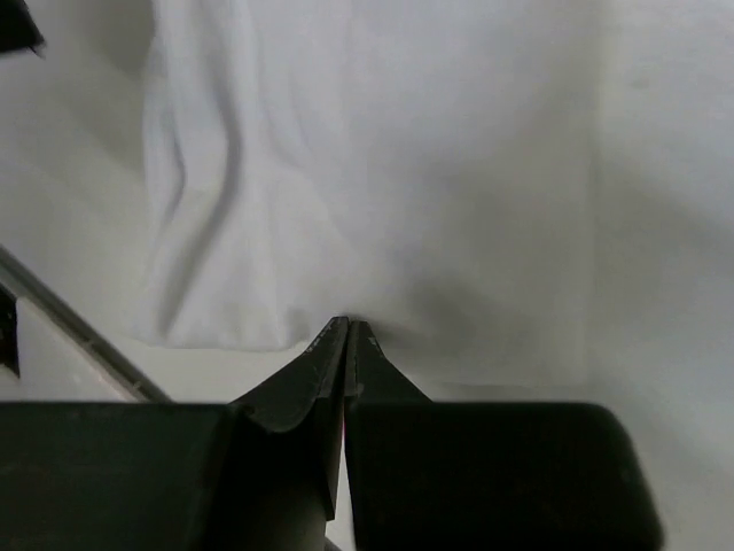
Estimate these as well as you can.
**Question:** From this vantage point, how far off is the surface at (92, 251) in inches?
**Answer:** 11.9 inches, roughly.

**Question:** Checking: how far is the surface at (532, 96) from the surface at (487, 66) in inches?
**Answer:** About 0.6 inches.

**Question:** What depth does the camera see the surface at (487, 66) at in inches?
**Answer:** It's 5.3 inches away.

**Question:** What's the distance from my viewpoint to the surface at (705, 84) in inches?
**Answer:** Roughly 4.7 inches.

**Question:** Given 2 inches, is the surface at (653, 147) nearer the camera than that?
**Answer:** No

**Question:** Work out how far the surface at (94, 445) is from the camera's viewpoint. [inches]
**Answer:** Around 1.3 inches.

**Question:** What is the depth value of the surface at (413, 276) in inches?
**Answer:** I'd say 6.9 inches.

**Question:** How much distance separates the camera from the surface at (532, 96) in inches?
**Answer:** That's 5.3 inches.

